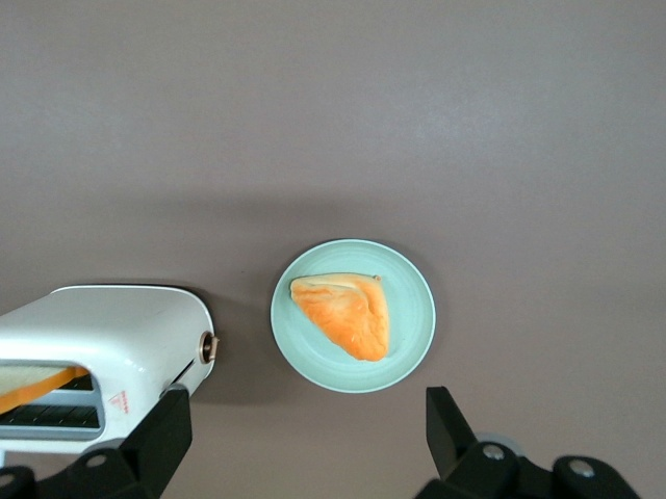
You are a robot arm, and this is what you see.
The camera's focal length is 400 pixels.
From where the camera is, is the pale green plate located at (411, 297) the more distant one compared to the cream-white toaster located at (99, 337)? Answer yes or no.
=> yes
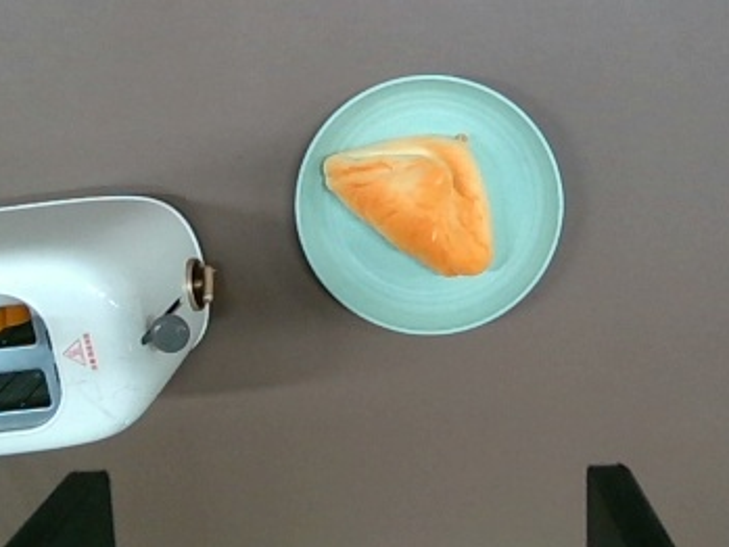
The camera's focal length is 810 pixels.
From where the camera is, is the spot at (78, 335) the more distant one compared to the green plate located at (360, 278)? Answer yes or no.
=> no
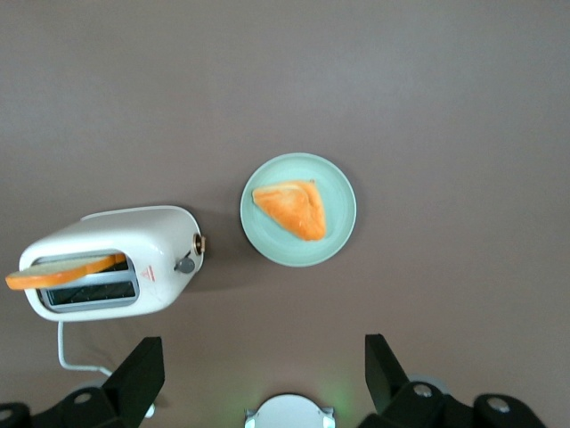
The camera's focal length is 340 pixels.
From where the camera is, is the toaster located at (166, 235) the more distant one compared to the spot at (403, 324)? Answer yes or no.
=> no
